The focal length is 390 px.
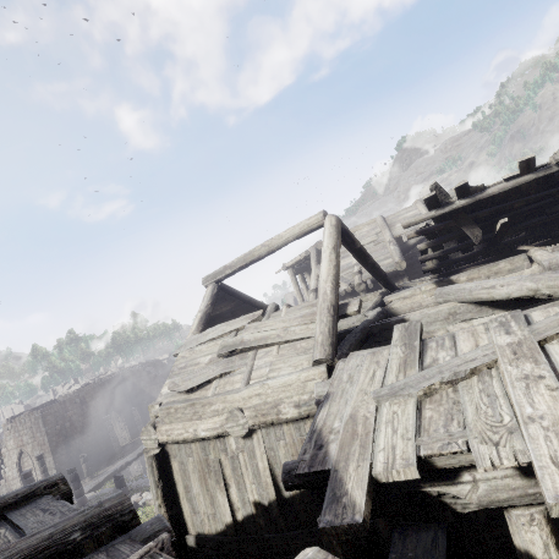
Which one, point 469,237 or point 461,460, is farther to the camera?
point 469,237

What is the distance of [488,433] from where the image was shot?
12.6ft

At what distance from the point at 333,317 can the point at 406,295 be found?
18.3 ft

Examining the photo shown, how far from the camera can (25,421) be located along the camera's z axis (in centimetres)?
3489

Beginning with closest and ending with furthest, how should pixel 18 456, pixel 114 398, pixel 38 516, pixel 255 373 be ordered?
pixel 38 516
pixel 255 373
pixel 18 456
pixel 114 398

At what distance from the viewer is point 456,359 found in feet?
17.3

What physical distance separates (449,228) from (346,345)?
6.04m

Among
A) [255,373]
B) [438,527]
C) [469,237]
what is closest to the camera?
[438,527]

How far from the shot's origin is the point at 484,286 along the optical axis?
743 cm

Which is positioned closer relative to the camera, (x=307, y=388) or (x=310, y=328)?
(x=307, y=388)

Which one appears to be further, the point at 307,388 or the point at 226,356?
the point at 226,356

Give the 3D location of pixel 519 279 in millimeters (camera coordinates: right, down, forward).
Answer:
(4083, 0, 6585)

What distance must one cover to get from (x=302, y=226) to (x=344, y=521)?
8512 millimetres

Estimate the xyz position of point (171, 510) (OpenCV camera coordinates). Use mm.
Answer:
(-2395, 5149, 8952)

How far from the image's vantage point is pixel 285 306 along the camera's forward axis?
9.78 metres

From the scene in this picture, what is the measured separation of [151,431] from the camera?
910cm

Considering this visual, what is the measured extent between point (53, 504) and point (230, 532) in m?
5.37

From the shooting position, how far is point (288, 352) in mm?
8264

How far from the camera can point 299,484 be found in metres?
4.83

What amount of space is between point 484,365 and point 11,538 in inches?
205

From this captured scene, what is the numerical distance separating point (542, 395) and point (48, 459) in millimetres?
39626

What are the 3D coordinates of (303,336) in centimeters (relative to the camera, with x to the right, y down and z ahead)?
(52, 121, 829)

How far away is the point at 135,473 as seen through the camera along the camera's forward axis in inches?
1215
